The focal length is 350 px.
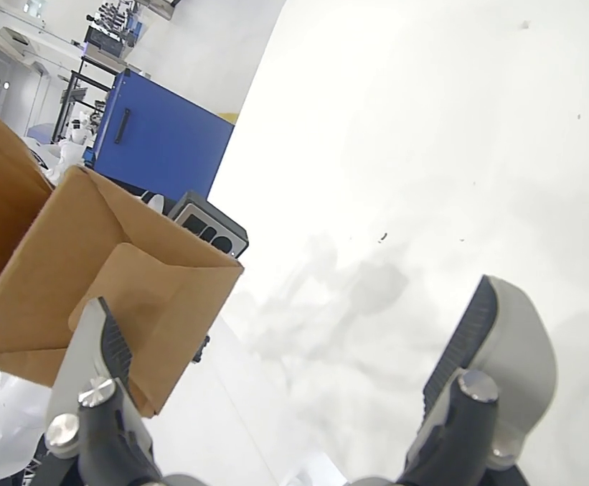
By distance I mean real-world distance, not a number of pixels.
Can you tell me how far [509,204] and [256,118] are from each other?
483mm

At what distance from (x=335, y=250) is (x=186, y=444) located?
183.8cm

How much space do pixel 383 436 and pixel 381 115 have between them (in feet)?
1.07

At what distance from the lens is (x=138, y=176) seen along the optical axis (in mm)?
1433

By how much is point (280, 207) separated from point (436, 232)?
0.784 feet

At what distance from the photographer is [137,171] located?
1.43 meters

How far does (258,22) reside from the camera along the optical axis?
2.72 metres

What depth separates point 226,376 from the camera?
163.2 centimetres

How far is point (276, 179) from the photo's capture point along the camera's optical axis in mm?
530

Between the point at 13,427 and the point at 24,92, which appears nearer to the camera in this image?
the point at 13,427

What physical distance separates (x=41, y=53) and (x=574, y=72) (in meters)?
7.03

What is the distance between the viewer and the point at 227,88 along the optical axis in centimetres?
284.9

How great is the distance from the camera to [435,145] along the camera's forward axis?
33.7 centimetres

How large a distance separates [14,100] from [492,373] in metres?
7.19

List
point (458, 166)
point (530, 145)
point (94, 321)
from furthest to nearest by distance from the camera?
point (458, 166)
point (530, 145)
point (94, 321)

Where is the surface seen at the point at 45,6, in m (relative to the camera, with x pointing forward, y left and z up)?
(5.120, 3.771, 3.646)

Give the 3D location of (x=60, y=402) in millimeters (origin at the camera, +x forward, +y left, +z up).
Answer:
(79, 59, -40)

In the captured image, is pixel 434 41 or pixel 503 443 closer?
pixel 503 443

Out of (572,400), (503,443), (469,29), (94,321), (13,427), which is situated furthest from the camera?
(13,427)

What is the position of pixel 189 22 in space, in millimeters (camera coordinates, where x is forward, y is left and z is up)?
(4613, 1328, 2874)

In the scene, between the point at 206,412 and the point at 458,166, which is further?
the point at 206,412

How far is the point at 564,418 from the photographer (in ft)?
0.65

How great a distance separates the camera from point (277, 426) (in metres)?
1.26
